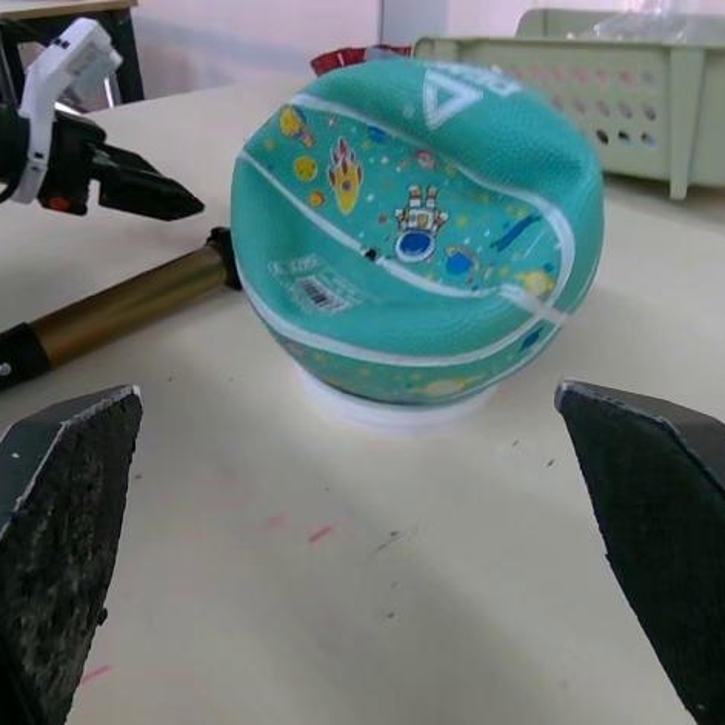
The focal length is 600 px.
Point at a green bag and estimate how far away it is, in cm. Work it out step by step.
Location: (417, 203)
Opposite edges: (233, 231), (602, 231)
Apparent span = 602 - 233 = 369 px
Physical span: about 16.9 cm
Distance = focal length * physical span / apparent span = 600 * 16.9 / 369 = 27.5 cm
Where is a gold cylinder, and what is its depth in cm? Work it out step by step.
Location: (88, 324)
Opposite edges: (41, 345), (224, 263)
Apparent span = sqrt((224 - 41)^2 + (345 - 263)^2) = 201 px
Physical span: about 12.6 cm
Distance = focal length * physical span / apparent span = 600 * 12.6 / 201 = 37.6 cm
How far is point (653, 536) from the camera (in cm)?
7.6
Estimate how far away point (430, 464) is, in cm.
28.3
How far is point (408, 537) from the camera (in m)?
0.25
